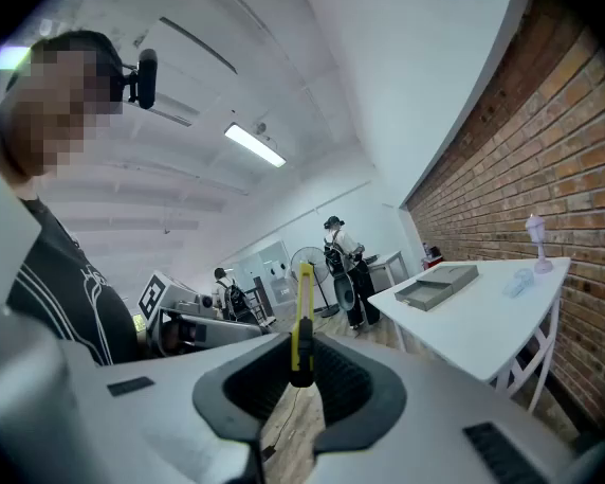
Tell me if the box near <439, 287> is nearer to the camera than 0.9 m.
yes
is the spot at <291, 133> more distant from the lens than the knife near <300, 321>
yes
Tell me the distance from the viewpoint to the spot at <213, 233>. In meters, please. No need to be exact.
About 4.43 m.
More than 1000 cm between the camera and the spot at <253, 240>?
no
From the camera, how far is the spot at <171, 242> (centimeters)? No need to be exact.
I'd say 407 cm.
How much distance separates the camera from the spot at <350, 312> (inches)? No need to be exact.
It's 79 in away.
